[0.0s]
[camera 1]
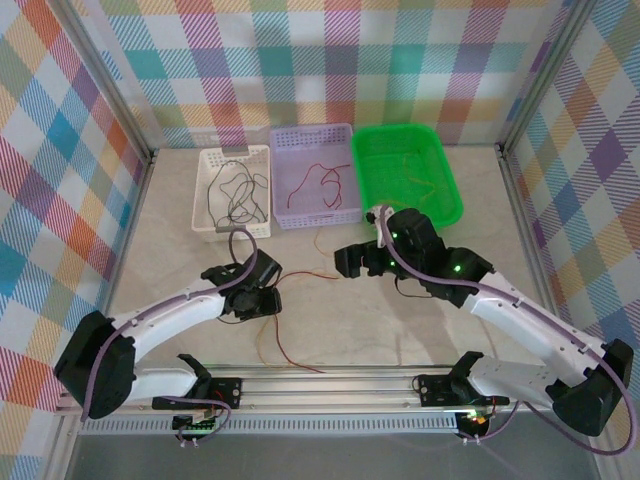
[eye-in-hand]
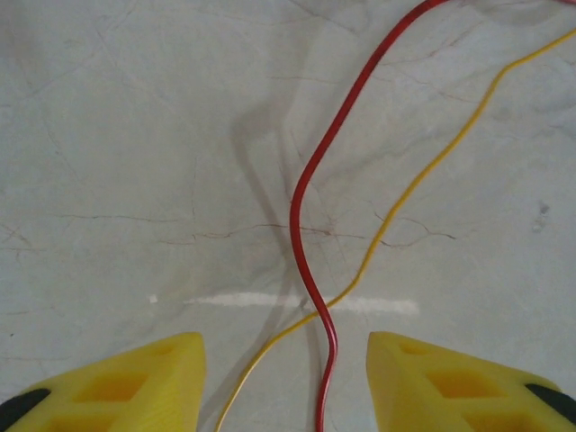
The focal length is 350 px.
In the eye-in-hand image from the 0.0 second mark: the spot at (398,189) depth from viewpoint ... 12.8 centimetres
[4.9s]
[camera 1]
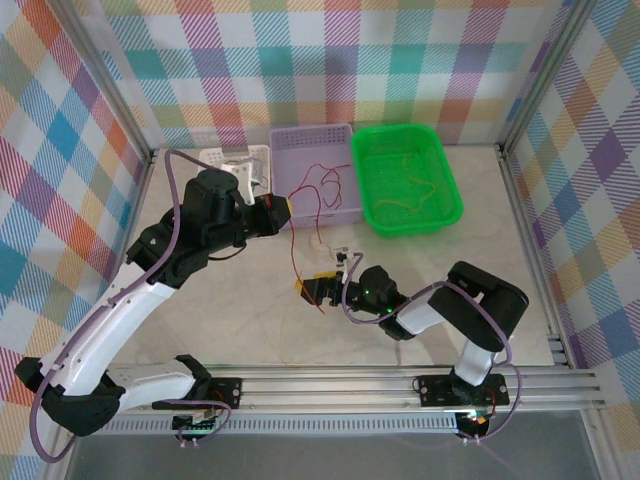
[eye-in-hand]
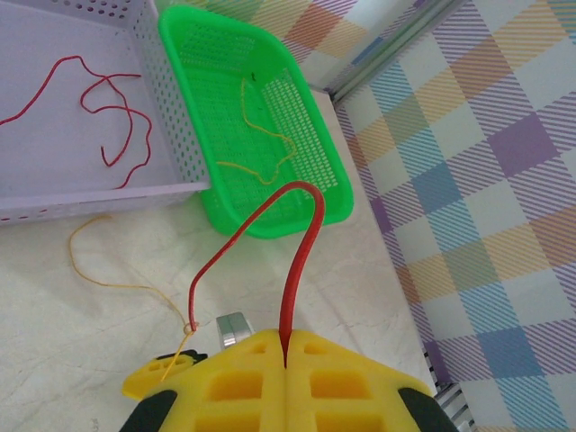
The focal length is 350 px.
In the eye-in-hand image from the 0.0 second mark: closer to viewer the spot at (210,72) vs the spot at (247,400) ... The spot at (210,72)
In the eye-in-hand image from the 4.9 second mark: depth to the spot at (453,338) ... 74.2 centimetres
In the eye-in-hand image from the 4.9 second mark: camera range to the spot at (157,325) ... 41.9 centimetres
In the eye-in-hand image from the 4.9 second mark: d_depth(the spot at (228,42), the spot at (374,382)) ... 53.8 centimetres
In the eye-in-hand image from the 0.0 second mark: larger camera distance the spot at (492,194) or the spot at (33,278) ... The spot at (492,194)
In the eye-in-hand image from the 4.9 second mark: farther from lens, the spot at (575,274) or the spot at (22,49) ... The spot at (575,274)
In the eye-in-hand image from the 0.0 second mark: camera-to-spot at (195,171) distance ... 11.5 centimetres
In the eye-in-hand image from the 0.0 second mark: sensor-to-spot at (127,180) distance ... 11.2 centimetres
